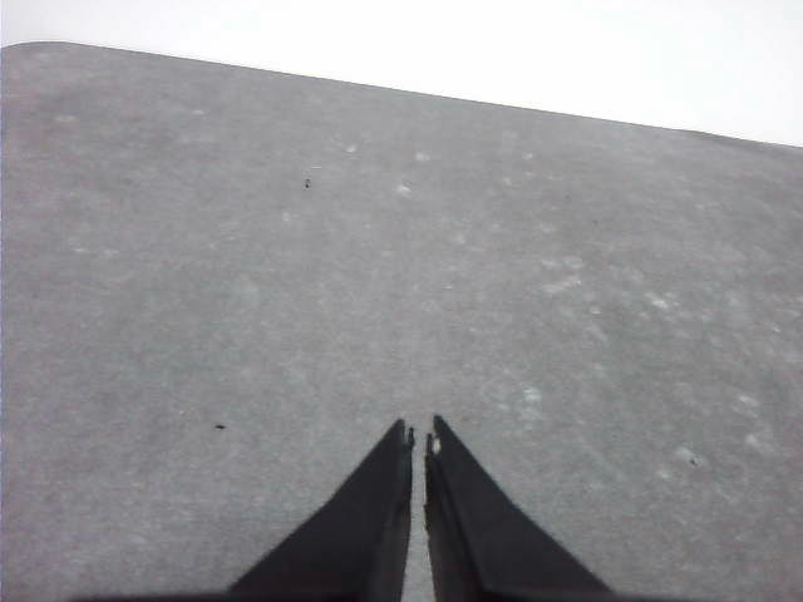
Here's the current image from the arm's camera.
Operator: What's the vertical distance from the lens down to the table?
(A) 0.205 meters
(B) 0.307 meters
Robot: (A) 0.205 meters
